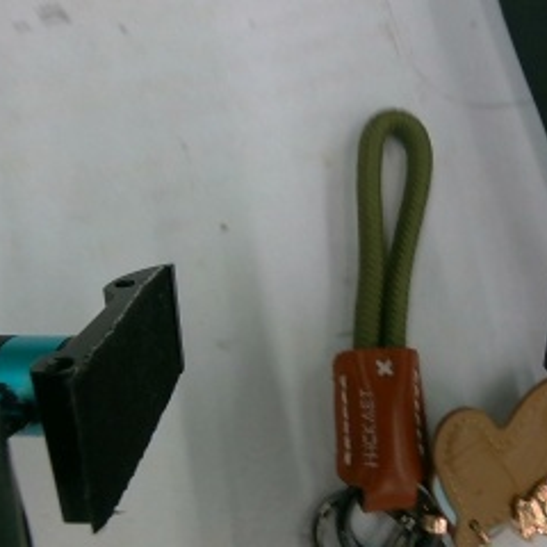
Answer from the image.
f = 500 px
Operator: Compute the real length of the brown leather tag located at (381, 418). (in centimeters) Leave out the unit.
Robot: 3.8
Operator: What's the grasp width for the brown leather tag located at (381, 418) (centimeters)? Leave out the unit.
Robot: 2.1
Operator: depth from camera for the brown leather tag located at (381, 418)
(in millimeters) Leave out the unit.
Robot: 119
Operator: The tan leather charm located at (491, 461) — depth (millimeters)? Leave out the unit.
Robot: 123
